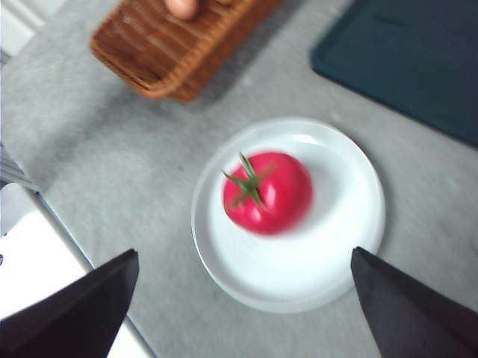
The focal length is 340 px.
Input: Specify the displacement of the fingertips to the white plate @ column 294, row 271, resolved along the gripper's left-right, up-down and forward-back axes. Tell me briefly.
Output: You'd move 45mm right, 119mm down and 151mm forward.
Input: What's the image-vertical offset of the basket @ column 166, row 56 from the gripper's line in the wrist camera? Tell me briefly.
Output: 60mm up.
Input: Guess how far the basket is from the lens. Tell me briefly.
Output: It's 481mm away.
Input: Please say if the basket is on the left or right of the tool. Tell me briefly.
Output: Easy: left.
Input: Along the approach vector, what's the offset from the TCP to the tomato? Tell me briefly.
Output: Close to 151mm.
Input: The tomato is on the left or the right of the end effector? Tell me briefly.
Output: Right for the tomato.
